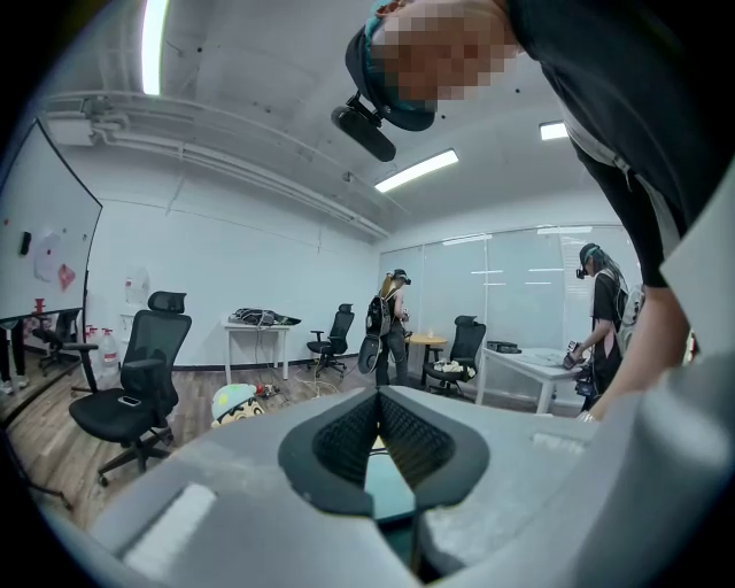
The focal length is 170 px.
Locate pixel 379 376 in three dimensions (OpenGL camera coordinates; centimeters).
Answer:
(10.2, -92.6, -195.3)

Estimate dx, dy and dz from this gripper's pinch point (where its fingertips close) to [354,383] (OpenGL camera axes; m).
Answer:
(-0.237, -1.114, -2.128)

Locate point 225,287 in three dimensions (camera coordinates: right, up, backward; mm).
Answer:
(-1928, 139, -1910)

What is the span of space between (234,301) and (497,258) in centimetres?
363.4

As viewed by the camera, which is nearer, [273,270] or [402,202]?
[273,270]

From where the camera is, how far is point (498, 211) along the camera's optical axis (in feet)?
6.758

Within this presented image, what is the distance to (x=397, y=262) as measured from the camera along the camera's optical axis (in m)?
3.308

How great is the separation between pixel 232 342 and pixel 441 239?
3546 millimetres

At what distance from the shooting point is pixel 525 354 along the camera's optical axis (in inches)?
48.12

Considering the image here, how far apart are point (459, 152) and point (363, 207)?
6.737ft

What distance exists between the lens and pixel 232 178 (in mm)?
1820

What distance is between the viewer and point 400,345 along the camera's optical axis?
1823 millimetres

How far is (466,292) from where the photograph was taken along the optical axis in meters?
2.331

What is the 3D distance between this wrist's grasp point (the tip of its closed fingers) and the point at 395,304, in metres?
1.820

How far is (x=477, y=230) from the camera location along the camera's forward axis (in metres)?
2.289

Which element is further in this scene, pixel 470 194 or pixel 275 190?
pixel 470 194

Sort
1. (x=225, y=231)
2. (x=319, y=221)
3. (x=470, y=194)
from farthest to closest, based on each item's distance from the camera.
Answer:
(x=319, y=221) → (x=470, y=194) → (x=225, y=231)

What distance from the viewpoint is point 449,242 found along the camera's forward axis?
2.598 m

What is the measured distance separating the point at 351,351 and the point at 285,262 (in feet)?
6.904

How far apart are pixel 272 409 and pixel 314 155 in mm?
3528

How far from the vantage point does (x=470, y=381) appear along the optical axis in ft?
6.739

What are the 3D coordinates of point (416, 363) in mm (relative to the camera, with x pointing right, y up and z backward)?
(760, -1098, -2760)

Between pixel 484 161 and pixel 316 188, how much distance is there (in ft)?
9.296

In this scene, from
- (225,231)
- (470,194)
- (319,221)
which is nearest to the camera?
(225,231)

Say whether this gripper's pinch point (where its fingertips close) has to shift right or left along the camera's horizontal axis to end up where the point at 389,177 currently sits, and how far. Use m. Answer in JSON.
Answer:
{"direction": "right", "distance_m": 0.237}

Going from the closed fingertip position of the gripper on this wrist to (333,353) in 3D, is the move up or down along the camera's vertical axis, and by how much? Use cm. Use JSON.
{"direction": "down", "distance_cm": 77.0}
